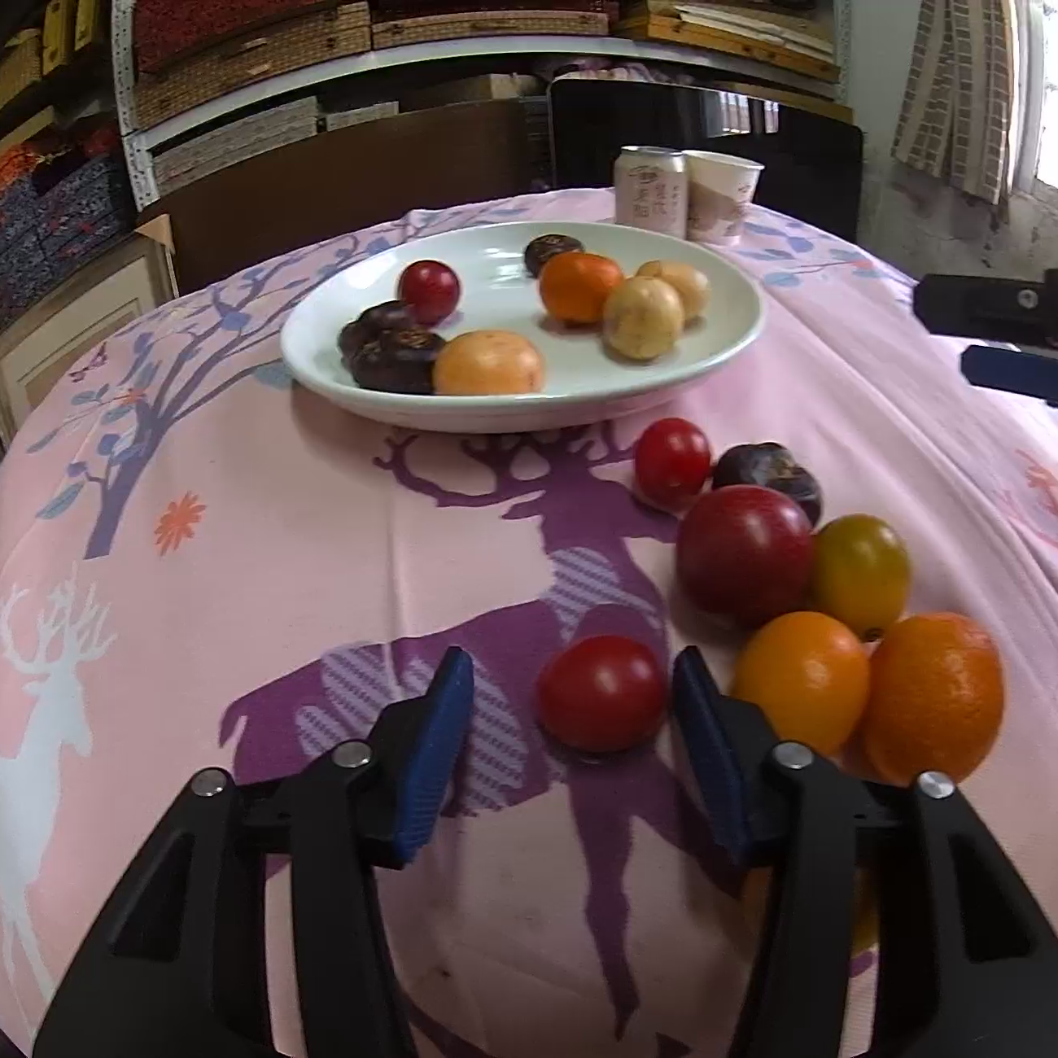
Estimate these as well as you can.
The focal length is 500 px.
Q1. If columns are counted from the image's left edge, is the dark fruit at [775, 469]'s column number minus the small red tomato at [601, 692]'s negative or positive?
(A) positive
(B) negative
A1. A

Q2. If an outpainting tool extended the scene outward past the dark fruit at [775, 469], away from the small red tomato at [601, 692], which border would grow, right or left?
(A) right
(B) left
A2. A

